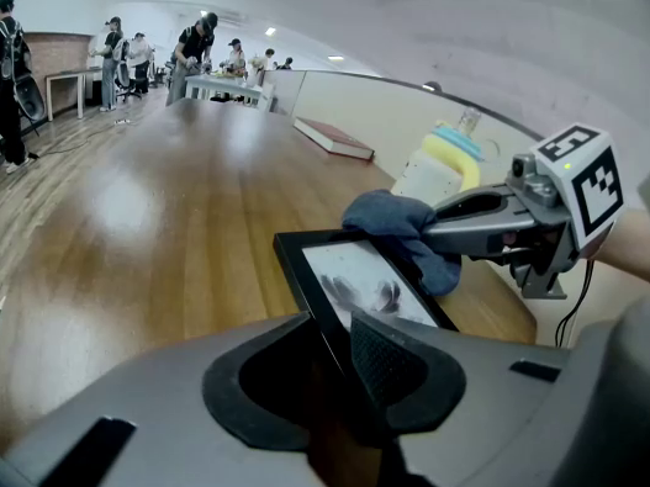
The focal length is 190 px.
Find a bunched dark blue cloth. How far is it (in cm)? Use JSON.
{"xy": [405, 227], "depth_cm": 14.9}
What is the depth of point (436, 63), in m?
3.355
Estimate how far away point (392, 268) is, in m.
0.171
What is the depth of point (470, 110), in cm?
23.2
